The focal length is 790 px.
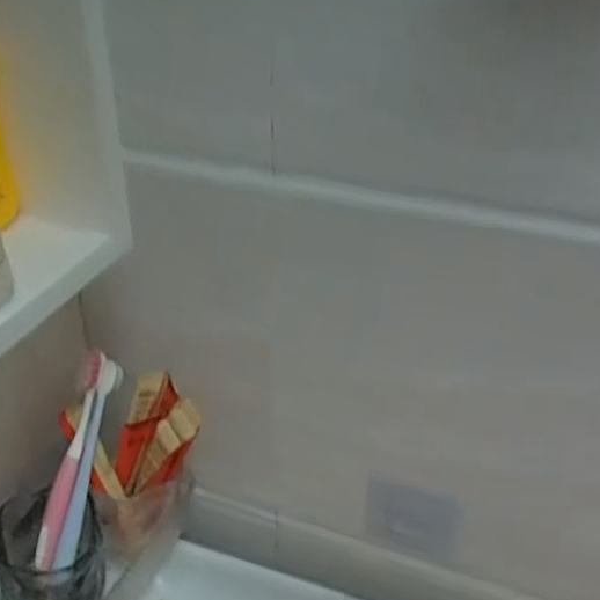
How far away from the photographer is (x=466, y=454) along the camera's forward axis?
0.534 metres

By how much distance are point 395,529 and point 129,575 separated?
22.2cm

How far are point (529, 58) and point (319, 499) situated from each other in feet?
1.228

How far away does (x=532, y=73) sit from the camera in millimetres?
375

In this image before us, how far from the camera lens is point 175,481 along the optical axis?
0.568m

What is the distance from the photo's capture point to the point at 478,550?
1.870ft

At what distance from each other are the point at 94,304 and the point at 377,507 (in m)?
0.258

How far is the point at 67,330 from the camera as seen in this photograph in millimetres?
580

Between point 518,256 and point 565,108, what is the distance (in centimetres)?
8.0

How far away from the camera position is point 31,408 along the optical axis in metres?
0.566

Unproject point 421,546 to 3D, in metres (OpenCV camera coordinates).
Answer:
(0.091, 0.184, 0.581)

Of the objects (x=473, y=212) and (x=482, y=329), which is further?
(x=482, y=329)

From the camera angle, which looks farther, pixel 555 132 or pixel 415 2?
pixel 555 132

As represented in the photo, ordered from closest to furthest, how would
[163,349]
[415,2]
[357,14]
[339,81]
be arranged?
[415,2], [357,14], [339,81], [163,349]

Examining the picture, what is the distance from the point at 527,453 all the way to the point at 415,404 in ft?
0.262

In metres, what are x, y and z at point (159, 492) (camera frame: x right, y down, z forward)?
(-0.105, 0.143, 0.571)

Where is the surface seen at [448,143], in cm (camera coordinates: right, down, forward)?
(8.6, -9.1, 47.1)

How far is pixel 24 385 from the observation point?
56.3 cm

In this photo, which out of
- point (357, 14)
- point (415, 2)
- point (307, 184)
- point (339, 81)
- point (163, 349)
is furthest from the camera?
point (163, 349)

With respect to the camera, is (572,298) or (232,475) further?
(232,475)

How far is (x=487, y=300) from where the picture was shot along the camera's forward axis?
0.468 meters

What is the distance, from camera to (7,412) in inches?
21.93

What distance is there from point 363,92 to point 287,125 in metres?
0.087
